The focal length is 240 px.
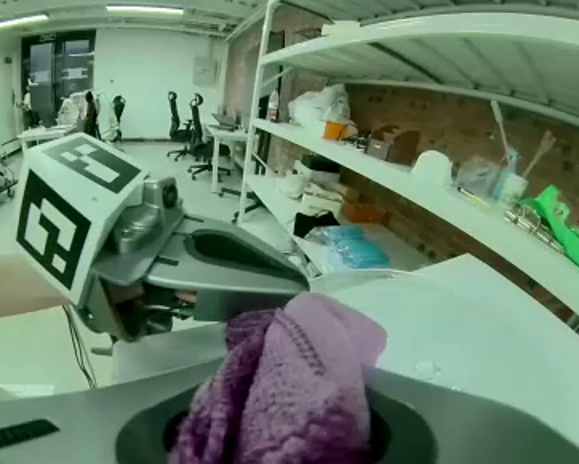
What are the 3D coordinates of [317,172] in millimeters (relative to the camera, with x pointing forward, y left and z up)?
(1598, -189, 404)

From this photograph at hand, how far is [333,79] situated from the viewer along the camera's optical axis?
1635mm

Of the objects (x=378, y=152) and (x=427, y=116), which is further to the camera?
(x=427, y=116)

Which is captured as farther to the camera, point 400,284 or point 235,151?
point 235,151

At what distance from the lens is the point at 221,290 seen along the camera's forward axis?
0.136 metres

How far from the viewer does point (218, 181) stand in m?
3.178

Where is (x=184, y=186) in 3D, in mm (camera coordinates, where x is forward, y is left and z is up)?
(2929, 1345, 593)

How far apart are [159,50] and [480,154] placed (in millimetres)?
5907

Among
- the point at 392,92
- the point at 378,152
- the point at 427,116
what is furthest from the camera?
the point at 392,92

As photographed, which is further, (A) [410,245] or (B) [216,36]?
(B) [216,36]

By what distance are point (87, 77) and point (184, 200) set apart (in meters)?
4.440

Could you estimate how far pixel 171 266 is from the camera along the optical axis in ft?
0.433

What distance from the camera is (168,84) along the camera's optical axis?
4416 mm

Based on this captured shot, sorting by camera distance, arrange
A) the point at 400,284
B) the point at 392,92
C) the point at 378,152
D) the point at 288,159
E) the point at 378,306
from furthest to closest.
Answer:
the point at 288,159
the point at 392,92
the point at 378,152
the point at 400,284
the point at 378,306

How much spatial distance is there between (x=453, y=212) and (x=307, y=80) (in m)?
2.124

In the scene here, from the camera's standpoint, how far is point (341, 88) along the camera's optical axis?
1.370 m

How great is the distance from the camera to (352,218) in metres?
1.358

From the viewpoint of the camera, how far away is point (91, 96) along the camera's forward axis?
2.146 m

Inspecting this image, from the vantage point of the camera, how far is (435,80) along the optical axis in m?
0.938

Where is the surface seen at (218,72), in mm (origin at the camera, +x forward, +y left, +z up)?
(4754, 1571, 3591)

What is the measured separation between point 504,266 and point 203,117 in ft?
12.946

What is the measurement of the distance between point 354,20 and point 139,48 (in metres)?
4.969

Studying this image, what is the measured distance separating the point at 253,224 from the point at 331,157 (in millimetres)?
1283
